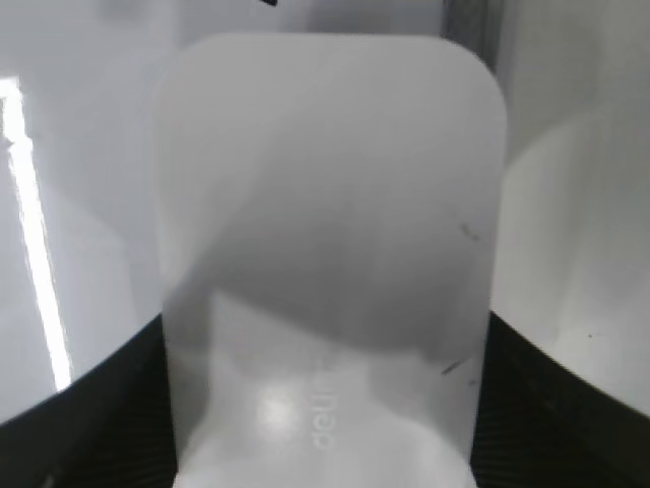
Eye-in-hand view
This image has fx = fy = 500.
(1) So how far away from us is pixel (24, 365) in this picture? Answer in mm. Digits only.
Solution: 161
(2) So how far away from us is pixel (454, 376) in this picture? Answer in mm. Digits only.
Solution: 94
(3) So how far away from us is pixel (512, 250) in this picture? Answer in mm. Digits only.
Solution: 148
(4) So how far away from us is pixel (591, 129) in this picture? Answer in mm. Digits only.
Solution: 135
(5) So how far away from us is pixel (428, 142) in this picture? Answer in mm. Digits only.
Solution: 85
